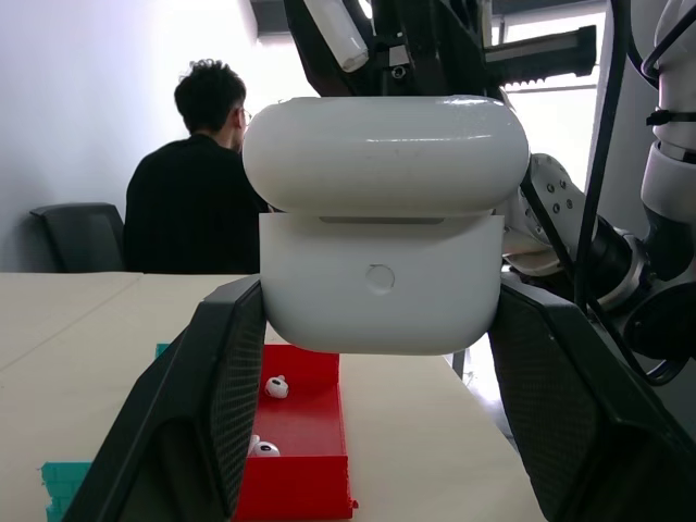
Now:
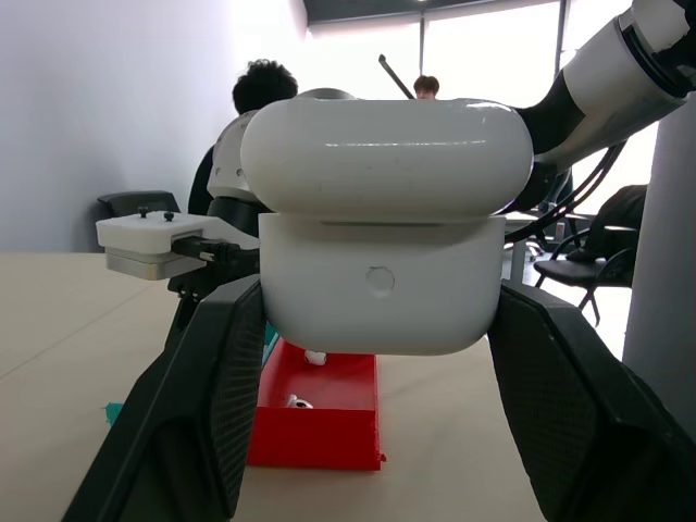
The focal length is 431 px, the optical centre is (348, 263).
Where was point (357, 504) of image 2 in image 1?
out of view
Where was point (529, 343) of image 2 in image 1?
on the gripper
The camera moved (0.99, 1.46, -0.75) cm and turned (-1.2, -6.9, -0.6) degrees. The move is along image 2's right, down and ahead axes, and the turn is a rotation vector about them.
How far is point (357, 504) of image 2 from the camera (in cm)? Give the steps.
In image 1: out of view, so can't triangulate
Depth ≈ 20.2 cm
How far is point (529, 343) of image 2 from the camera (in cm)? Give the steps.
In image 1: it moves with the camera, so can't triangulate
Depth ≈ 7.7 cm
